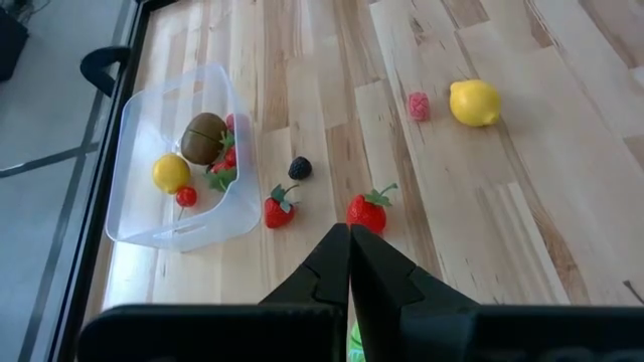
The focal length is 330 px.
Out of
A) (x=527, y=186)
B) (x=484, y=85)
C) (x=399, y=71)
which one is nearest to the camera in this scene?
(x=527, y=186)

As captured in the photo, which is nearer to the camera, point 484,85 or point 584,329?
point 584,329

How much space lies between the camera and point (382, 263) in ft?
0.246

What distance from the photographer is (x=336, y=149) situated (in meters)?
0.364

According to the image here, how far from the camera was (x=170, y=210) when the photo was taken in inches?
15.64

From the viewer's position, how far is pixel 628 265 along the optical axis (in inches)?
9.56

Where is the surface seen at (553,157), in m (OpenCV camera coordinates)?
(0.207, -0.024, 0.292)

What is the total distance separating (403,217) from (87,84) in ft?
8.643

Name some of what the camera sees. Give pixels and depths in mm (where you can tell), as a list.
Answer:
- lemon (170,173): 382 mm
- kiwi (202,138): 383 mm
- container (172,151)

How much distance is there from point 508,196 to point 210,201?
314 millimetres

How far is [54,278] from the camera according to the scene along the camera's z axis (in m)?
1.568

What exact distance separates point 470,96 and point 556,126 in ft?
0.277

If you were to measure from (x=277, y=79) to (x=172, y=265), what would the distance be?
0.874 feet

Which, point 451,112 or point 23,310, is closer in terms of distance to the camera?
point 451,112

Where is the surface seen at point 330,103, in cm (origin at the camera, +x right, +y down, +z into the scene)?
(0.7, -9.8, 39.5)

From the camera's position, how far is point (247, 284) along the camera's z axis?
1.075ft

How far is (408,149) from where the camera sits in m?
0.338

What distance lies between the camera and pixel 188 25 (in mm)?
559
